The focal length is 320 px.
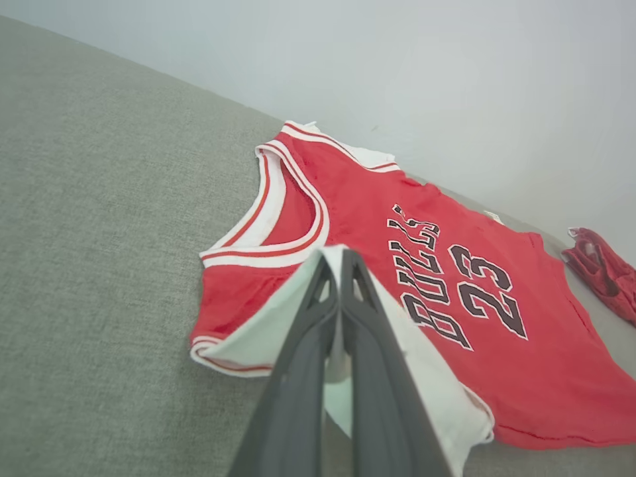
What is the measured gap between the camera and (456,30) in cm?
53.0

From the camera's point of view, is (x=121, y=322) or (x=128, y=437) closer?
(x=128, y=437)

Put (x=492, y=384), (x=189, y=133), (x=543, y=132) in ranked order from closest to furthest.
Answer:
(x=492, y=384) < (x=189, y=133) < (x=543, y=132)

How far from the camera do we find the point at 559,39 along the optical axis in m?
0.543

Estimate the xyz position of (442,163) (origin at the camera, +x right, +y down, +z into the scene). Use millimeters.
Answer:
(268, -161, 680)

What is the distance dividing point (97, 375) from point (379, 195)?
27.5cm

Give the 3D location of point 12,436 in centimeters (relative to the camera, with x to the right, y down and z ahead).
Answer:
(-12.0, 7.8, 12.1)

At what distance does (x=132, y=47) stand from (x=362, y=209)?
47.4 centimetres

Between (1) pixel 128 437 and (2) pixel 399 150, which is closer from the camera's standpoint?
(1) pixel 128 437

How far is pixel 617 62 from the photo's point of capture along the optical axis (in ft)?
1.870

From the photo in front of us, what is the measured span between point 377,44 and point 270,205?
430 mm

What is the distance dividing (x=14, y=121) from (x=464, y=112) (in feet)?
2.135

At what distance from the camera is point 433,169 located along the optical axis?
0.688 meters

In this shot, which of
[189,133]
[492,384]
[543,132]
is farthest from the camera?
[543,132]

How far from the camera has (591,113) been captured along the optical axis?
632 mm

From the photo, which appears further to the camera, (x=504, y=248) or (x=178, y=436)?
(x=504, y=248)

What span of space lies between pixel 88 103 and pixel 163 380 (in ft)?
0.794

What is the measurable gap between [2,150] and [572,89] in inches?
32.89

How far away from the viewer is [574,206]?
2.553 ft

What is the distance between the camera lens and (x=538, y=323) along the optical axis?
303mm

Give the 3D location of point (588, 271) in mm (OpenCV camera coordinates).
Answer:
(423, 52, 468)

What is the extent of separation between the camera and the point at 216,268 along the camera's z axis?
0.193 m

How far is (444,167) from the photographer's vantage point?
2.250 feet
